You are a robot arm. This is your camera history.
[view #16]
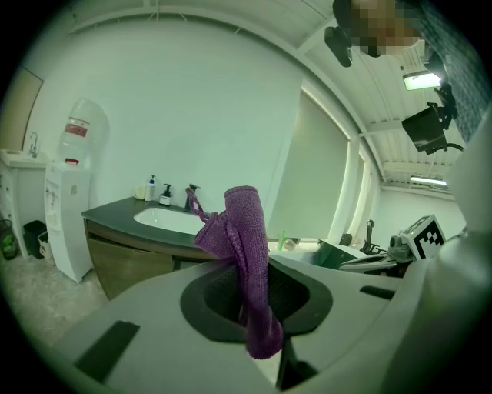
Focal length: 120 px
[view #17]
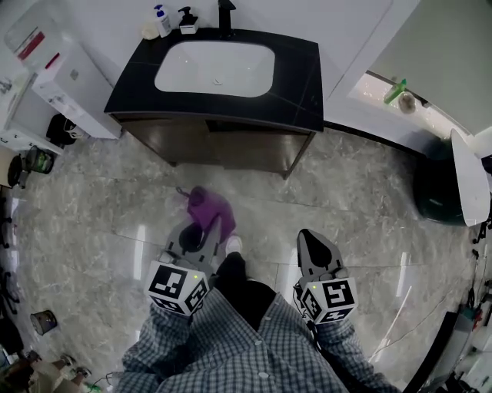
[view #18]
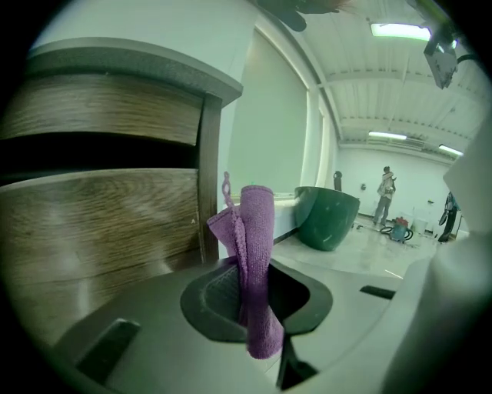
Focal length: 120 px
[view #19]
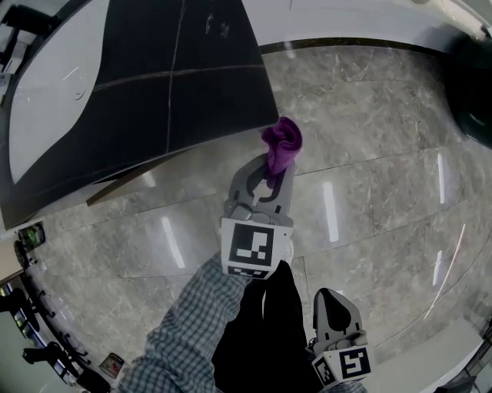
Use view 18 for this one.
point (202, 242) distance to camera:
11.1 centimeters.
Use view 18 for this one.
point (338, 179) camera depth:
235.9 centimeters.
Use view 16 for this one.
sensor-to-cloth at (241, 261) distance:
8.3 centimeters.
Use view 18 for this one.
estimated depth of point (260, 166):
111.9 centimeters.
